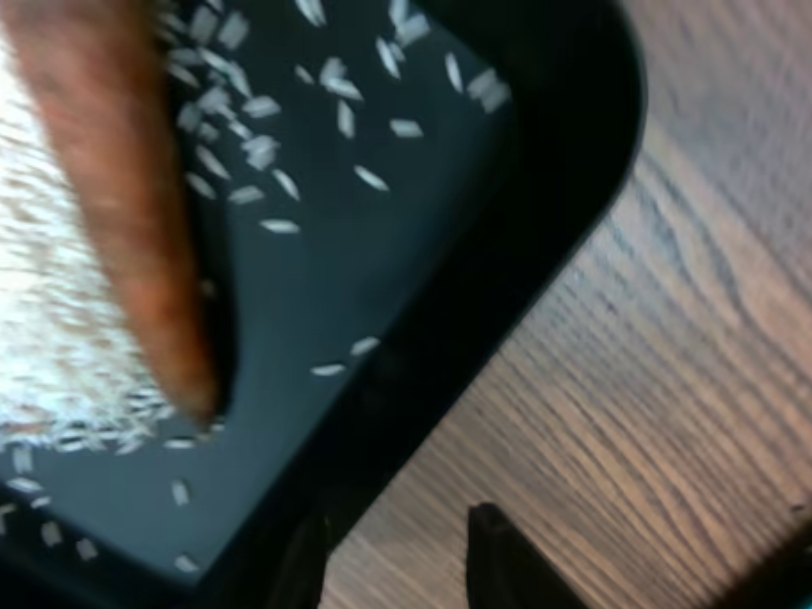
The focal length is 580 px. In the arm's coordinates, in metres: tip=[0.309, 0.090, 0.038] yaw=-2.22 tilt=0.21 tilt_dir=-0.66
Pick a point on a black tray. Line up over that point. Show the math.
Black tray: at (317, 442)
Going straight down, the gripper lands at: (394, 421)
Offset right in the image ≈ -0.018 m
Offset up in the image ≈ -0.006 m
Image right, in the arm's axes = (cos(yaw), sin(yaw)) = (cos(-2.22), sin(-2.22)) = (-0.605, -0.797)
Image up, in the arm's axes = (-sin(yaw), cos(yaw)) = (0.797, -0.605)
Move = offset right * image right + offset up * image up = -0.018 * (-0.605, -0.797) + (-0.006) * (0.797, -0.605) = (0.006, 0.018) m
Target = tip + move = (0.309, 0.090) + (0.006, 0.018) = (0.315, 0.108) m
Distance to move = sqrt(0.006^2 + 0.018^2) = 0.019 m
Lined up to begin with (within 0.02 m)? 0.019 < 0.02, so yes
